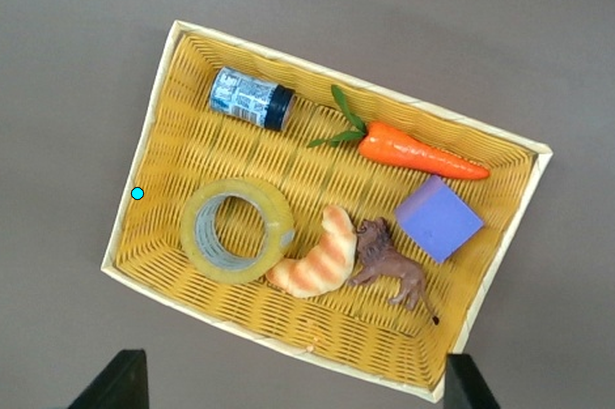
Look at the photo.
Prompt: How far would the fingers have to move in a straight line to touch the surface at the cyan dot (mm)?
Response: 421

